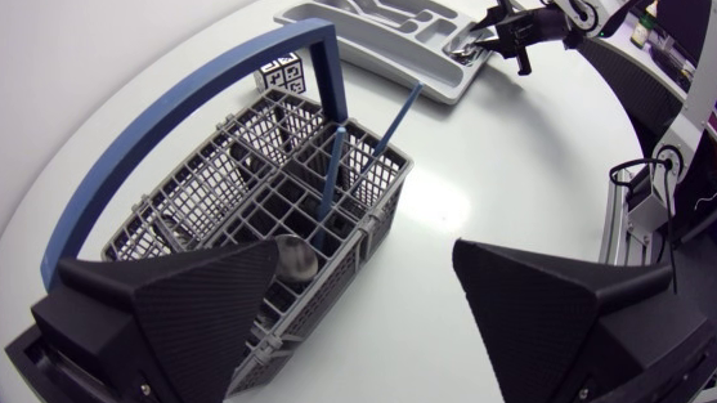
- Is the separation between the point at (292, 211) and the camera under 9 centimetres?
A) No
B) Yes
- A)
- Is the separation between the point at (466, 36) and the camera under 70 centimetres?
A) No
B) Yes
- B)
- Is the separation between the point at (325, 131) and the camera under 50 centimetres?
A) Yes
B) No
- A)
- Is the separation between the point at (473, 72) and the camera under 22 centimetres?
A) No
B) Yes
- A)
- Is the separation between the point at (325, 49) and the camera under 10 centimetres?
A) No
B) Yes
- A)
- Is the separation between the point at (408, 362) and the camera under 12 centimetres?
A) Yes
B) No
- B)
